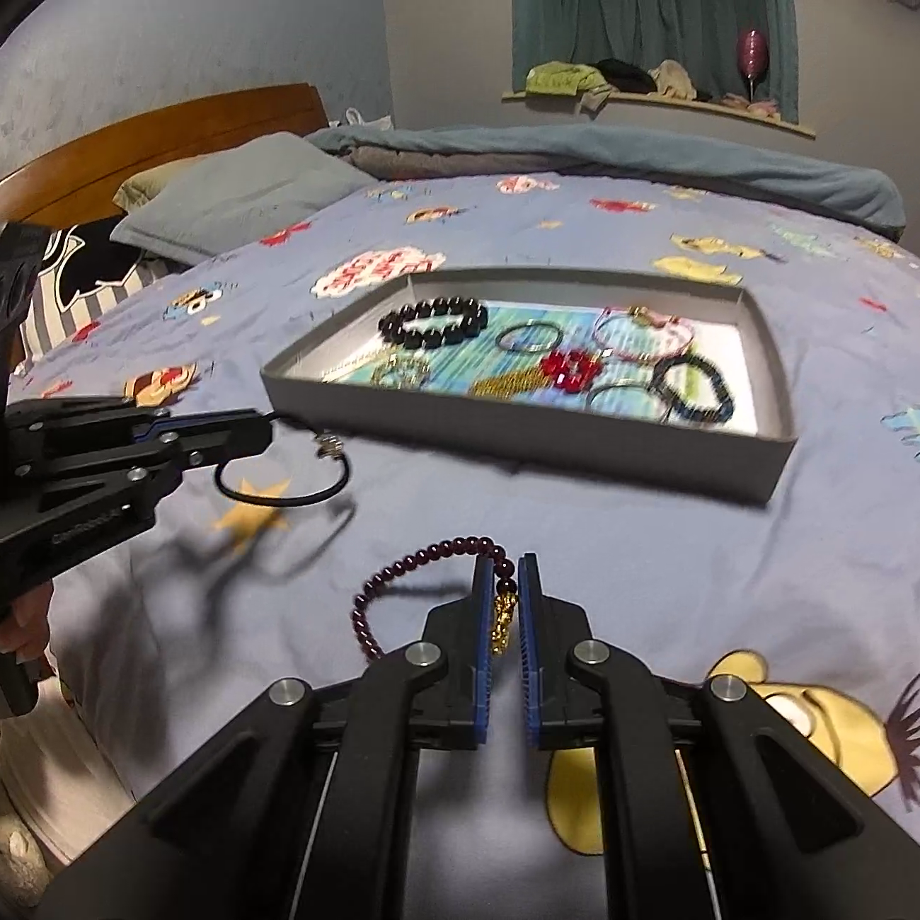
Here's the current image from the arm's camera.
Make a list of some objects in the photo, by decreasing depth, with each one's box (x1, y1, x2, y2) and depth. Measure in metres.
blue pillow: [110, 132, 376, 265], 0.720 m
black bead bracelet: [378, 297, 488, 350], 0.324 m
pink bracelet: [592, 306, 694, 364], 0.288 m
red flower bracelet: [539, 349, 603, 394], 0.258 m
gray shallow box: [262, 267, 796, 503], 0.158 m

